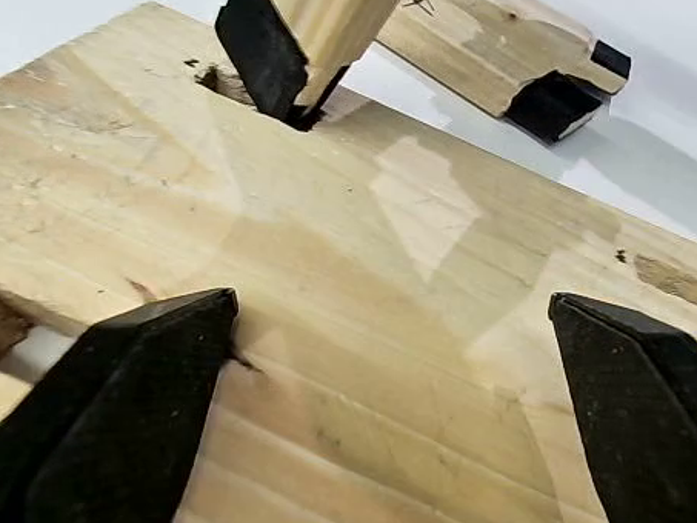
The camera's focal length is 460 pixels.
Question: Is the gap between the camera and the spot at pixel column 496, row 485 smaller than 6cm?
Answer: no

Question: Depth estimate for the spot at pixel column 340, row 409, please. Report lengths in cm.
Answer: Its depth is about 9.0cm.

Question: I want to know how far the spot at pixel column 510, row 191 is from the camera. Report lengths in cm.
Answer: 13.5cm, roughly.

